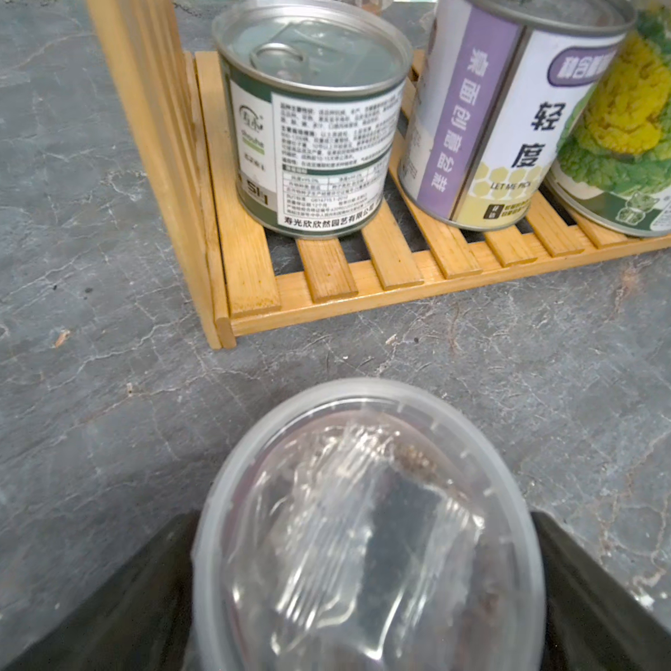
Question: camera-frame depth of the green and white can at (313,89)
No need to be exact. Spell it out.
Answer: twelve centimetres

